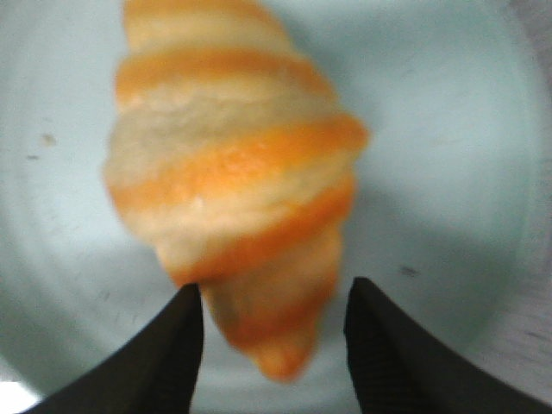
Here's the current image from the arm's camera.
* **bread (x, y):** (x=228, y=185)
